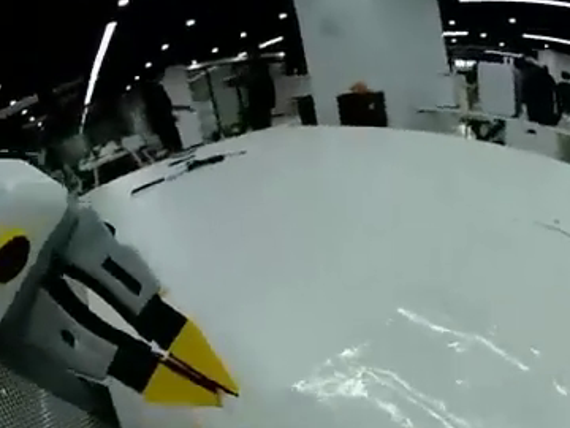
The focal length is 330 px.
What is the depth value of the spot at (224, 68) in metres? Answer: approx. 5.05 m
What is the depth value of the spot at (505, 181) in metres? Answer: approx. 0.62 m
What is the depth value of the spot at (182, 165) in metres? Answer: approx. 1.29 m
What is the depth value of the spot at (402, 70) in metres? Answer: approx. 2.30 m
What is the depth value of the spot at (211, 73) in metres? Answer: approx. 5.05 m
